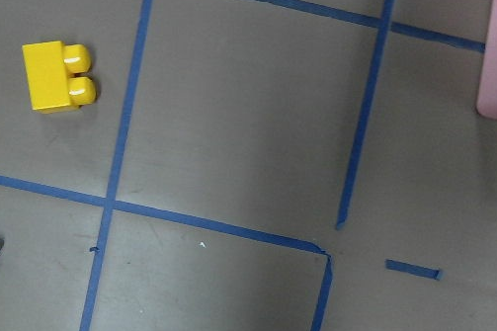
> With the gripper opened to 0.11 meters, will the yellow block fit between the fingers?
yes
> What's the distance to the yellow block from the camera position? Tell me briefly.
Seen from the camera, the yellow block lies at a depth of 0.440 meters.
